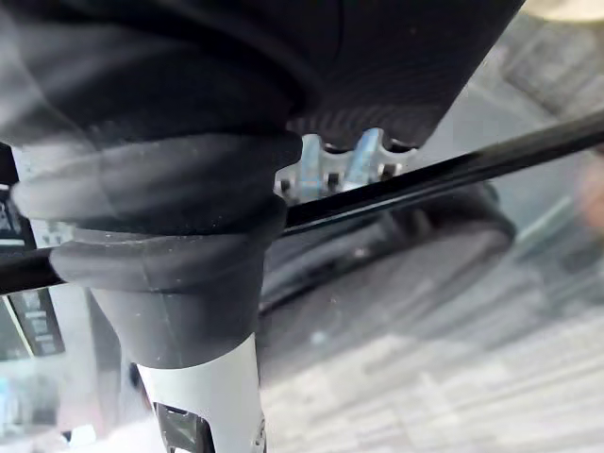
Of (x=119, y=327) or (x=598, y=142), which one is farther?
(x=598, y=142)

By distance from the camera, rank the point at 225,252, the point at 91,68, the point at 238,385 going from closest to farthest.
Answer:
the point at 91,68
the point at 225,252
the point at 238,385

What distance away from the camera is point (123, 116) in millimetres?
41

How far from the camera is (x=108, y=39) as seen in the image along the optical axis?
3.4 centimetres

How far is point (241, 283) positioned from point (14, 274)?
2.71 inches

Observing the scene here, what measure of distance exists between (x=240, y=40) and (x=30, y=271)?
86 mm

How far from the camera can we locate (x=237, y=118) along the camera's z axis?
0.049 meters

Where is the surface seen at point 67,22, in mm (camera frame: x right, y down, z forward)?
(-27, -25, 32)

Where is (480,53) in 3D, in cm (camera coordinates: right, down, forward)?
(4.2, -4.2, 6.4)

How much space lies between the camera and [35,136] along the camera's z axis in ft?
0.136

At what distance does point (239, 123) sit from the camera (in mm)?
50

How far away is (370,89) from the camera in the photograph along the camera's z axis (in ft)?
0.217

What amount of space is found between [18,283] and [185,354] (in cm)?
5.7

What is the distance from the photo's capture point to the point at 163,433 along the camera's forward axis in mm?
79

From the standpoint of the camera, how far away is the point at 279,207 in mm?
68

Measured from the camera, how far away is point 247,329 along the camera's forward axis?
0.073 m

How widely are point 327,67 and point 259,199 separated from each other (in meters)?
0.029

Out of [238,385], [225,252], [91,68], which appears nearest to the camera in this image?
[91,68]

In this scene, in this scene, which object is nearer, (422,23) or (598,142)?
(422,23)

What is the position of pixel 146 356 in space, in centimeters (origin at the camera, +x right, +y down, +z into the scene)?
(-3.5, 2.8, 6.6)

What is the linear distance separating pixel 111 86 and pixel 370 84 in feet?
0.169

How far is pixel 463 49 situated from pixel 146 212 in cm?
7.2

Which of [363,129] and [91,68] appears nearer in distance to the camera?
[91,68]
